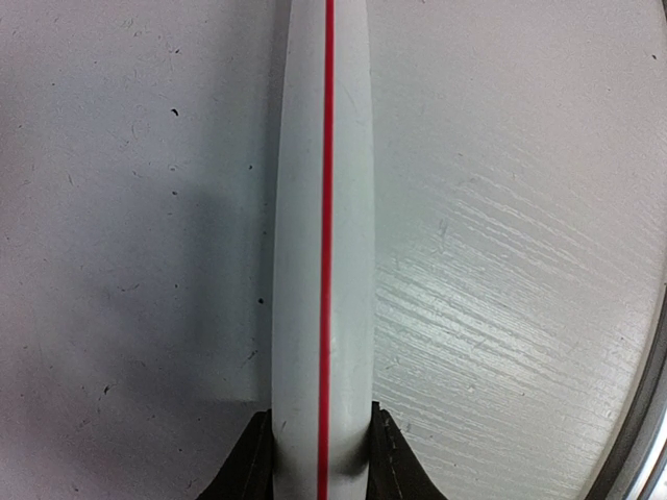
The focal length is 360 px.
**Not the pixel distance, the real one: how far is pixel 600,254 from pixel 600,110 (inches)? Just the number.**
2.4

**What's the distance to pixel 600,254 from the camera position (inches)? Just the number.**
4.0

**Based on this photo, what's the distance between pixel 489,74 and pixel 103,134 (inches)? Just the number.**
5.6

